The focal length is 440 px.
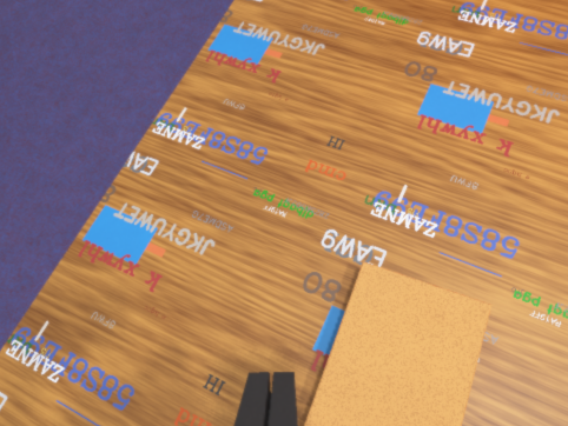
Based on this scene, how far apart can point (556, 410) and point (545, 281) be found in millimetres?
74

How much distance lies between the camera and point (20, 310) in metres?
1.33

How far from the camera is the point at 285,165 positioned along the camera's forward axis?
1.069 feet

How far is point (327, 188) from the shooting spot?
0.31 meters

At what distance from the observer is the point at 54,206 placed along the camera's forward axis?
4.760 feet

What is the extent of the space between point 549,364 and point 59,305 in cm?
32.0

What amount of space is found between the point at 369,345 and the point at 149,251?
0.17 metres

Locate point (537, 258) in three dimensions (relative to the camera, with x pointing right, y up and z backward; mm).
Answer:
(163, -29, -268)

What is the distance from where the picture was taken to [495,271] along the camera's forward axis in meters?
0.27

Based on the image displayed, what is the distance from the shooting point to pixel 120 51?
1672mm

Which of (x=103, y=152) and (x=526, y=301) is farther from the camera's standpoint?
(x=103, y=152)

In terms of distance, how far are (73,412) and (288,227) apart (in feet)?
0.59

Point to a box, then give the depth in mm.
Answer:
(394, 391), 232 mm

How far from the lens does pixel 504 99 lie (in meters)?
0.32

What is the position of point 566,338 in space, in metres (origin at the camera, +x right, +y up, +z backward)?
(0.169, -0.075, -0.247)

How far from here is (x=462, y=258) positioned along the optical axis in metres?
0.28

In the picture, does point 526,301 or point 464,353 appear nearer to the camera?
point 464,353
